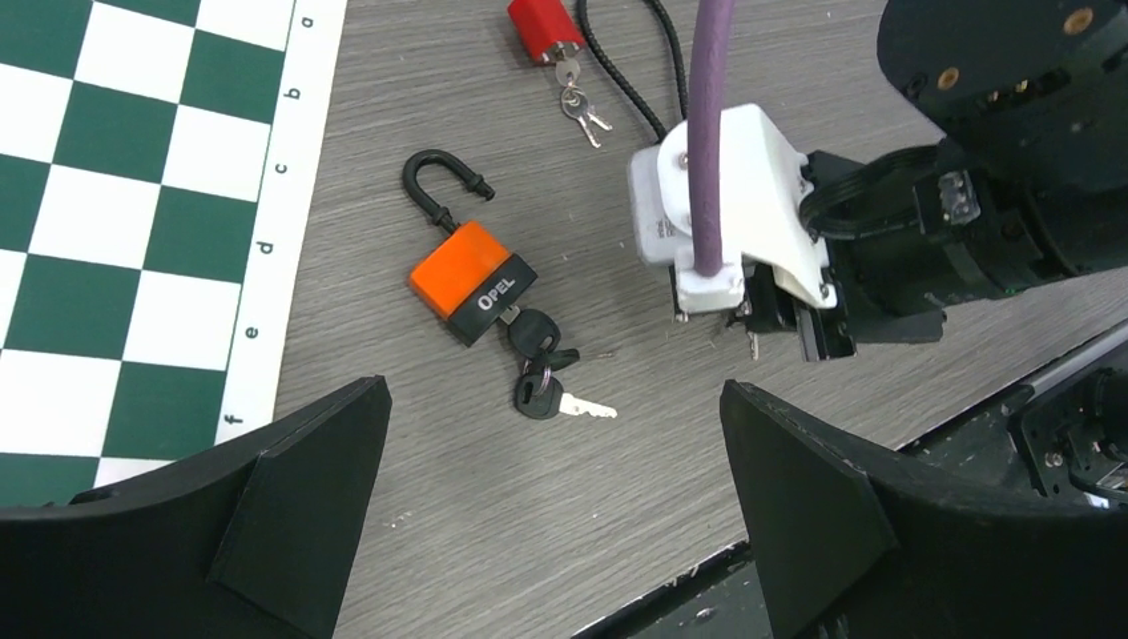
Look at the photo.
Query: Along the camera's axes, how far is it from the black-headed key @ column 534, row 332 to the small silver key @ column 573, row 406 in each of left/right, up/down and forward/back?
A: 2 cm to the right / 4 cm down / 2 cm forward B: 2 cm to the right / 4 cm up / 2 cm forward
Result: A
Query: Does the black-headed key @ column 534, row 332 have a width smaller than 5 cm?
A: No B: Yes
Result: B
